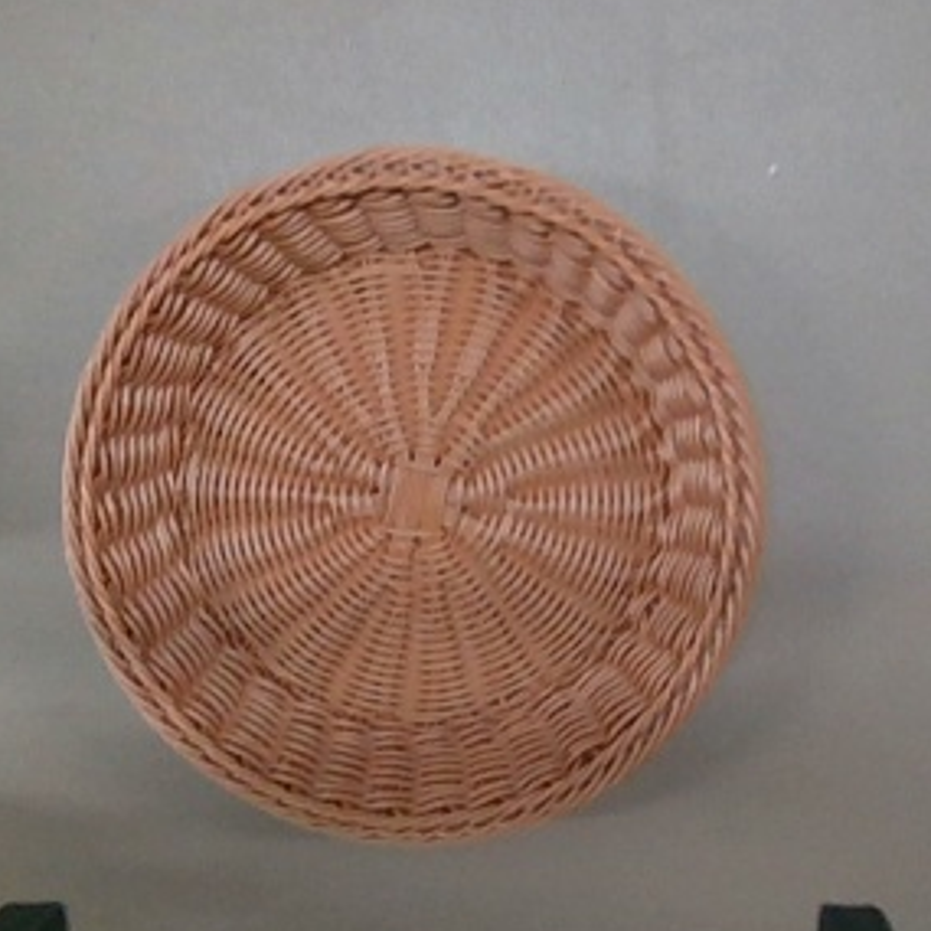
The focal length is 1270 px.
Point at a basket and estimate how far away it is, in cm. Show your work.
Pixel: (419, 468)
Edges: (66, 496), (759, 496)
Apparent size = 759 - 66 = 693 px
Actual size: about 28.8 cm
Depth = focal length * actual size / apparent size = 1270 * 28.8 / 693 = 52.8 cm
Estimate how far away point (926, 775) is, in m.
0.607
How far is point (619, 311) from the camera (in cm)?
54.3
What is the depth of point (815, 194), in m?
0.564
